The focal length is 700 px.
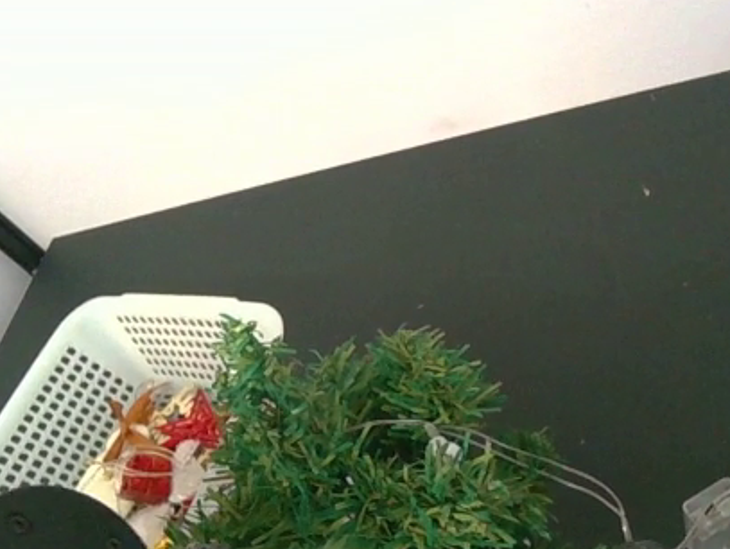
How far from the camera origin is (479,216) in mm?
694

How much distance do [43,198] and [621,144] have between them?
736mm

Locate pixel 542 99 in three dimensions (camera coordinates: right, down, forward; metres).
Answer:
(0.186, -0.181, 0.740)

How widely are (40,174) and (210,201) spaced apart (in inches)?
8.82

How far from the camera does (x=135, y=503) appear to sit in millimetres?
609

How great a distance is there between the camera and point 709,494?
0.370 m

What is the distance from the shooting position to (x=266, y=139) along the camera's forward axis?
2.741ft

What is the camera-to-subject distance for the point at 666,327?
53.1 cm

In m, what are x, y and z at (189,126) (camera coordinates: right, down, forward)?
(-0.201, -0.169, 0.838)

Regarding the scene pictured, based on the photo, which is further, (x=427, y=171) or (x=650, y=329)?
(x=427, y=171)

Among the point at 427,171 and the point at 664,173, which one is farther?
the point at 427,171

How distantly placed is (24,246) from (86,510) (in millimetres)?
943

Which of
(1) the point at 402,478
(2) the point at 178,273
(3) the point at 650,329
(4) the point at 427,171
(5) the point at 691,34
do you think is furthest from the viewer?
(2) the point at 178,273

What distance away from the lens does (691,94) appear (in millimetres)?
678

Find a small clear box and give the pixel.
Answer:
(716, 521)

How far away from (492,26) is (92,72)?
16.98 inches

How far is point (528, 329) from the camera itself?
1.916 feet

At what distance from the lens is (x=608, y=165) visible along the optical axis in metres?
0.663
